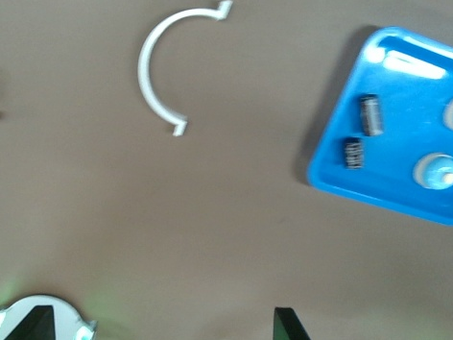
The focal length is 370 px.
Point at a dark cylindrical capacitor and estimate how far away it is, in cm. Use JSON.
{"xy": [369, 103], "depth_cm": 56.5}
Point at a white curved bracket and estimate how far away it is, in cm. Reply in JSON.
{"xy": [170, 115], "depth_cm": 55.7}
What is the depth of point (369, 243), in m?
0.709
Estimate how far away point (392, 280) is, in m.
0.752
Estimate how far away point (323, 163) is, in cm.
62.9
